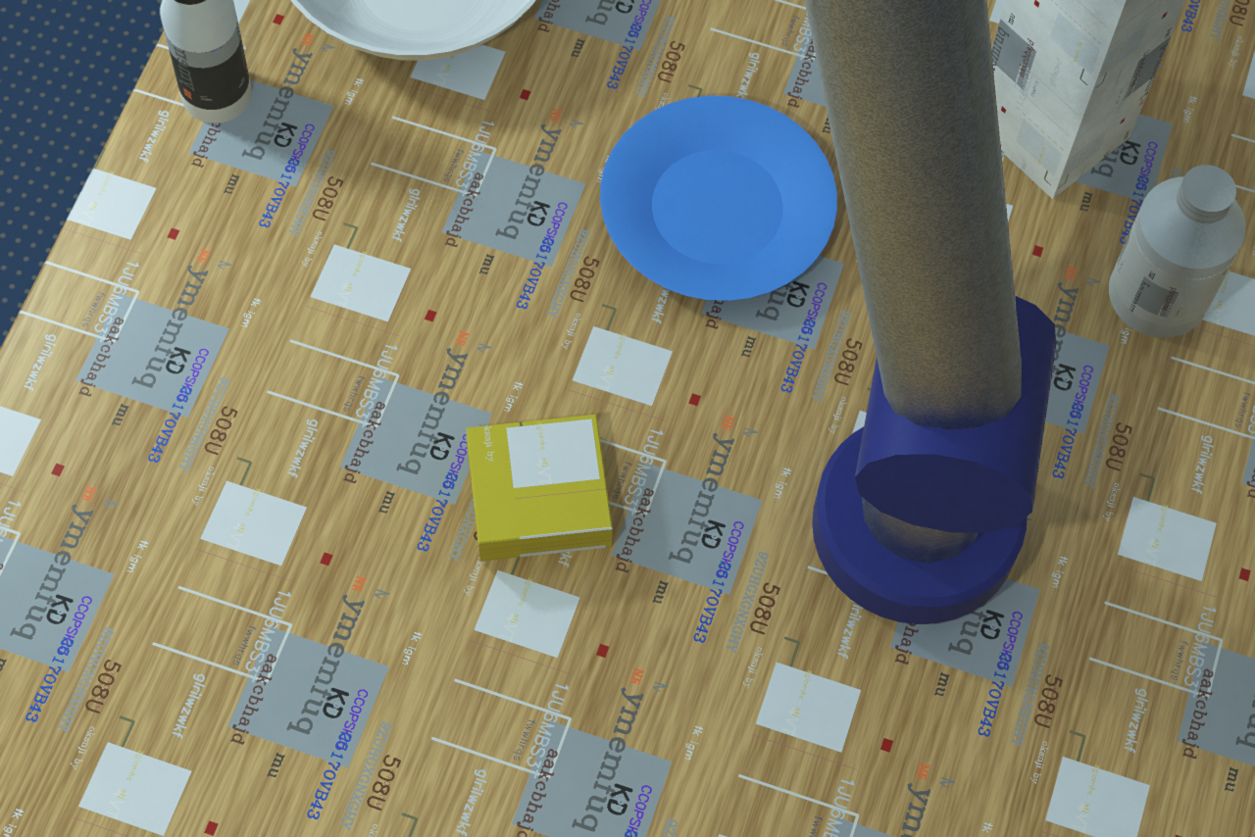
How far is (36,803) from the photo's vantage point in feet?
4.187

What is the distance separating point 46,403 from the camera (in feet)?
4.519

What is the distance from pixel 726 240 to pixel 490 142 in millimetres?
158

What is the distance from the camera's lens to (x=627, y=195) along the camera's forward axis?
143.4cm

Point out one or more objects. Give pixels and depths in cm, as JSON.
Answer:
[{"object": "plate", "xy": [718, 198], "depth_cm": 144.4}]

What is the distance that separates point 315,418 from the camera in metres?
1.378

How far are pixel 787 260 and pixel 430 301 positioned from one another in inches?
8.35

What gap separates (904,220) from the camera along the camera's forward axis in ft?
3.280

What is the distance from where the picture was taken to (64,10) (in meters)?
2.410

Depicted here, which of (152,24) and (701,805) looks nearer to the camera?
(701,805)

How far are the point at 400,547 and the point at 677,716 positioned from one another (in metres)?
0.183

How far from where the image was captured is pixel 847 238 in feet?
4.722

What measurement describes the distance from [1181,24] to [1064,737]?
1.586ft

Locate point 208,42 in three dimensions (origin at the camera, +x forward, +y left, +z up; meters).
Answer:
(1.386, 0.242, 0.217)

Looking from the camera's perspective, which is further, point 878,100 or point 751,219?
point 751,219

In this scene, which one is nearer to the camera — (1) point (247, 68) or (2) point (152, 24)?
(1) point (247, 68)

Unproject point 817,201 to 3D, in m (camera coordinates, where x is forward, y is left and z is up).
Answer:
(1.434, -0.113, 0.130)

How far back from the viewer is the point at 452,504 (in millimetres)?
1358
